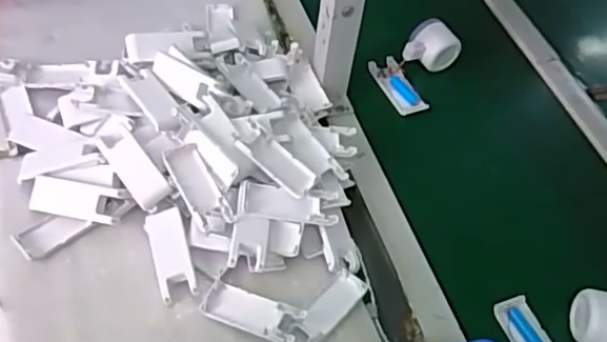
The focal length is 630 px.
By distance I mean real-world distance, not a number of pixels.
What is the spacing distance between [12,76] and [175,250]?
32.7 centimetres

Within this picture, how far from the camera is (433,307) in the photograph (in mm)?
681

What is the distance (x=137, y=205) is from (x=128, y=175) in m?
0.035

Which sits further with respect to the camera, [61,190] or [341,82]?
[341,82]

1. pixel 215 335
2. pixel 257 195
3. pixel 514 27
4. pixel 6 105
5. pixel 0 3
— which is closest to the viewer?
pixel 215 335

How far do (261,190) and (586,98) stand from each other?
20.56 inches

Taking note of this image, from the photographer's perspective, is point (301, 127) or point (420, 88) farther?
point (420, 88)

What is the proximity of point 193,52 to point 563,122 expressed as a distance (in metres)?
0.510

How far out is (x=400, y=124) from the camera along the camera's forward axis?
0.830 meters

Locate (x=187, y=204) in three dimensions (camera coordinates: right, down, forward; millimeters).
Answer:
(-124, 36, 671)

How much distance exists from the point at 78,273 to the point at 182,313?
0.116 meters

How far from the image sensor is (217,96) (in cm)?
71.6

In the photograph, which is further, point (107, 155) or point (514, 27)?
point (514, 27)

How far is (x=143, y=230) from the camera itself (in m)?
0.677

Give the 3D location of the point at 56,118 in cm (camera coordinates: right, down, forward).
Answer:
(-29.1, -6.2, 73.5)

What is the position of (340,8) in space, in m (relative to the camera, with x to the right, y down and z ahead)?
(0.043, -0.188, 0.730)

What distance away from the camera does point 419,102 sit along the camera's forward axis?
857 mm

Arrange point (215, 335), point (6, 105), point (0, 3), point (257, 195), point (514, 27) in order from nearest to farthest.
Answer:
1. point (215, 335)
2. point (257, 195)
3. point (6, 105)
4. point (0, 3)
5. point (514, 27)

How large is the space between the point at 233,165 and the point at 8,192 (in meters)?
0.250

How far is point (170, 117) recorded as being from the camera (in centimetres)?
69.1

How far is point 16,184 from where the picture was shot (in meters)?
0.689

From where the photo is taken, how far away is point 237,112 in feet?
2.376

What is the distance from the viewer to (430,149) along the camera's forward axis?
0.813 m
